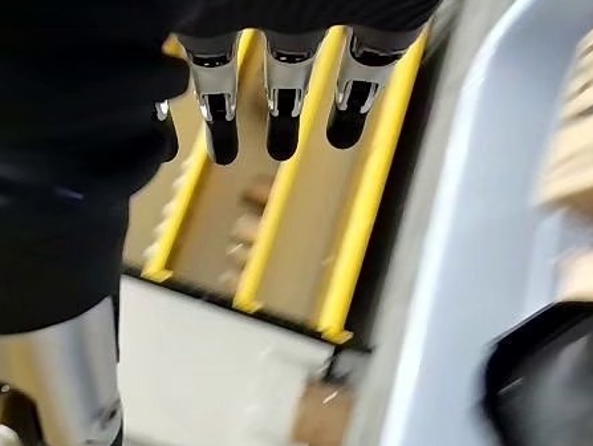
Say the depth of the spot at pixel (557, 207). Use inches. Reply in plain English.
The spot at pixel (557, 207) lies at roughly 11 inches from the camera.

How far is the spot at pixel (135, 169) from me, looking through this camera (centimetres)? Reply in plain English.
In camera coordinates, the spot at pixel (135, 169) has a depth of 6 centimetres.

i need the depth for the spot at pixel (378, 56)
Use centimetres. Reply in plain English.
The spot at pixel (378, 56) is at a depth of 13 centimetres.

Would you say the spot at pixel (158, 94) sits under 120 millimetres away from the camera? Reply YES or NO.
YES

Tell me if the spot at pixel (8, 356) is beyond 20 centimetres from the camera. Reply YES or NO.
NO

